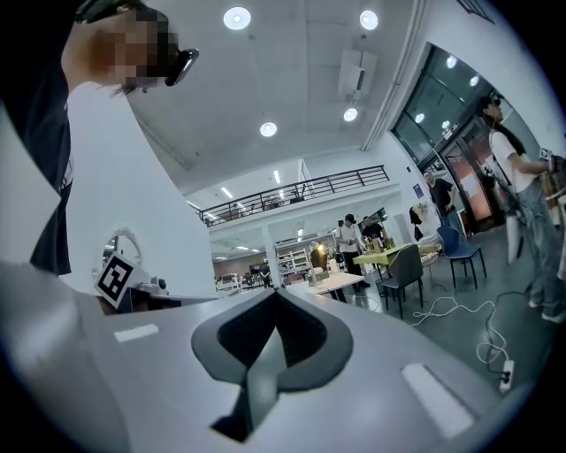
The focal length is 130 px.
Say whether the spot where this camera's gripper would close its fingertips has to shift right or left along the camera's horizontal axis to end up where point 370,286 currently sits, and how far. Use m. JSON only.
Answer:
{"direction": "right", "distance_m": 2.012}

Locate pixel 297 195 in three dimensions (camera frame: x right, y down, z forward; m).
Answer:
(0.626, -1.012, 4.722)

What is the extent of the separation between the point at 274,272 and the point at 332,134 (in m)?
5.991

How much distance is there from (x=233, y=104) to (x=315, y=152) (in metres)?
3.515

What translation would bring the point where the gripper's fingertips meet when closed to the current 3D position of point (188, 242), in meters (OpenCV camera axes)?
(-1.511, 0.274, 1.864)

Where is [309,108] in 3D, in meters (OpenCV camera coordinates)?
(1.041, -4.126, 3.889)

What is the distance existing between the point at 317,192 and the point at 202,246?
403.1 centimetres

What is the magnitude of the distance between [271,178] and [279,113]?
330.7 cm

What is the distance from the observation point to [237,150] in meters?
5.164

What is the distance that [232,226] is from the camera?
443.5 centimetres

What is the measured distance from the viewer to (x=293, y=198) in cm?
466.7

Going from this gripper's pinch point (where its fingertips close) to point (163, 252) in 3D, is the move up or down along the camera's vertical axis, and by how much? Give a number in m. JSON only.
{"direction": "down", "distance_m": 0.326}

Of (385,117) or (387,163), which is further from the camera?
(387,163)

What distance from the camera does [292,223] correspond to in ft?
16.031

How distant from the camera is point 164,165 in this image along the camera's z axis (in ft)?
14.931

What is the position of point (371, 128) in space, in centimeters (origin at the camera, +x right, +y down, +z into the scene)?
(347.2, -358.0, 385.9)

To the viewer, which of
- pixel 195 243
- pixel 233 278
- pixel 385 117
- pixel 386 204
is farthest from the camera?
pixel 233 278

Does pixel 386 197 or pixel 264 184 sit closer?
pixel 386 197

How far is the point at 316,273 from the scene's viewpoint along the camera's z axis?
1.472 meters

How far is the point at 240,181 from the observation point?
6.596 metres

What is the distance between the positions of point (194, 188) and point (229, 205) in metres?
2.193

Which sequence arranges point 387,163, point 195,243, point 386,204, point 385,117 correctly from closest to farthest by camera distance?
point 195,243, point 385,117, point 387,163, point 386,204

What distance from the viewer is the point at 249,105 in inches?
140.18

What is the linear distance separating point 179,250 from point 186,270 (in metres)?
0.310

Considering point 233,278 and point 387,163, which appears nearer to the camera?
point 387,163

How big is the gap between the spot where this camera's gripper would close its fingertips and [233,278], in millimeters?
7583

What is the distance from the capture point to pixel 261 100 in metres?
3.468
